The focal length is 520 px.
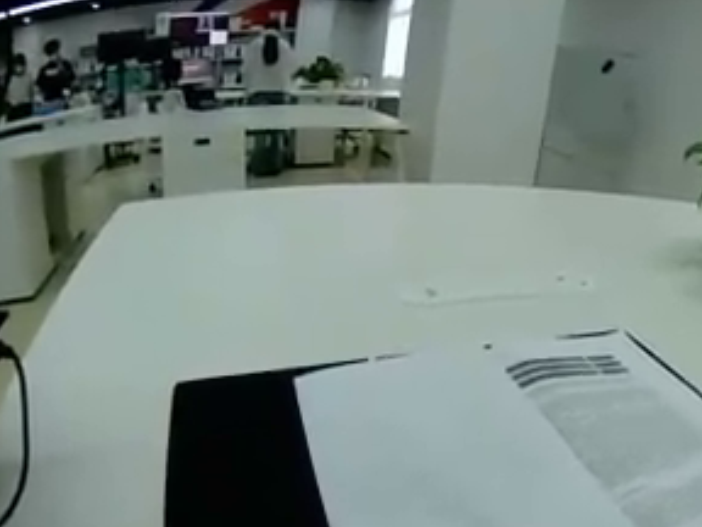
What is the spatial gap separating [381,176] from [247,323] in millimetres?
4160

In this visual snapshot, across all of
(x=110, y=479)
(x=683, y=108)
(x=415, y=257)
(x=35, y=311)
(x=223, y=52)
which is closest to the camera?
(x=110, y=479)

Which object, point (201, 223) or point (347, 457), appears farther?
point (201, 223)

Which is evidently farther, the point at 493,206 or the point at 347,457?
the point at 493,206

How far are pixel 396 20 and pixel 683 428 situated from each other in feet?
24.460

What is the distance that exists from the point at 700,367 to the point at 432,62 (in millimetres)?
2724

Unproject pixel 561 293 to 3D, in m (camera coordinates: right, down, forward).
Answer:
(0.276, 0.036, 0.636)

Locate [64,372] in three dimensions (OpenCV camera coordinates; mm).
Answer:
(-301, 93, 463)

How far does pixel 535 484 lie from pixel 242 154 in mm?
2238

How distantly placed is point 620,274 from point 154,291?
2.215 ft

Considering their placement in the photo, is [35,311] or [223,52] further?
[223,52]

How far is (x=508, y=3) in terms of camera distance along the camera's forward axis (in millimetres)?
2661

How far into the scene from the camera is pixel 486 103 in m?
2.899

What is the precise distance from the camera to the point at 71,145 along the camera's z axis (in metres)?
2.161

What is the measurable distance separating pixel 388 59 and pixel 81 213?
4.937m

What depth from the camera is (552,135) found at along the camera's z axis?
11.907 ft

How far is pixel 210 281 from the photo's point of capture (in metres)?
0.657

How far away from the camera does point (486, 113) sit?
9.578ft

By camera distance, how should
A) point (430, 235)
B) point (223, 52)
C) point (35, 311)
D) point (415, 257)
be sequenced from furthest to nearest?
point (223, 52)
point (35, 311)
point (430, 235)
point (415, 257)

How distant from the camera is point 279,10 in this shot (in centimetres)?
708.2

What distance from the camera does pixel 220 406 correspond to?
0.417 metres

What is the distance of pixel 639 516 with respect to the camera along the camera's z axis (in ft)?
0.898

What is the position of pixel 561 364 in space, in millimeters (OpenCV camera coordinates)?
(202, 95, 459)
